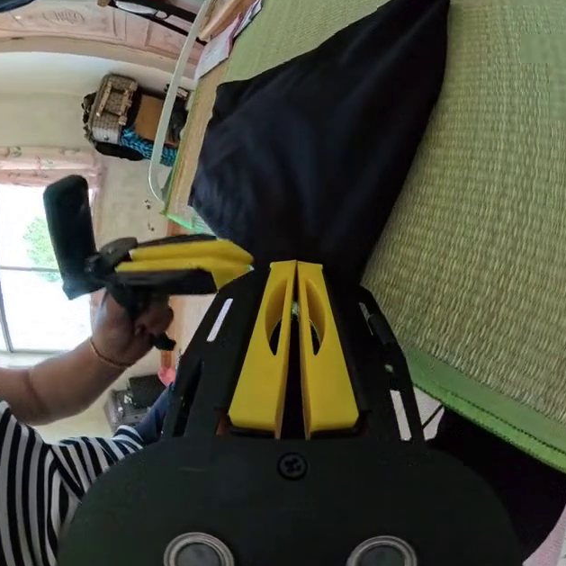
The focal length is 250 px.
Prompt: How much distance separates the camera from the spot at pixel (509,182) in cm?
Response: Roughly 10.1 cm from the viewpoint.

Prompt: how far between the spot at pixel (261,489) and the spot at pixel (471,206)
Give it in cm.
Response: Approximately 16.7 cm.

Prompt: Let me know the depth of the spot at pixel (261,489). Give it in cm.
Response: Maybe 4.2 cm.

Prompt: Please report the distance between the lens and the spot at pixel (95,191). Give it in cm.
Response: About 241.2 cm.

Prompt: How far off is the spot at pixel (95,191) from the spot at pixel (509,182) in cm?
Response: About 344.4 cm, straight-line.

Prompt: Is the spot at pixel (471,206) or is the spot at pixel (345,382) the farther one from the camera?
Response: The spot at pixel (471,206) is more distant.

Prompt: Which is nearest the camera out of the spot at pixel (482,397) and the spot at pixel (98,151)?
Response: That would be the spot at pixel (482,397).

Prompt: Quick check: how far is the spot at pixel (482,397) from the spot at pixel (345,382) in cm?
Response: Around 12.0 cm.

